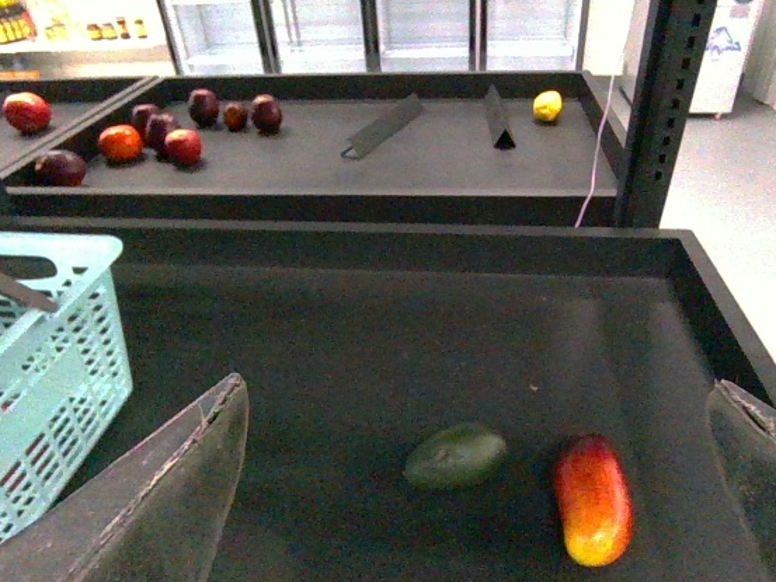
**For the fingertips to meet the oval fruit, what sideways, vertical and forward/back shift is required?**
right 12.6 centimeters; down 32.2 centimeters; forward 22.8 centimeters

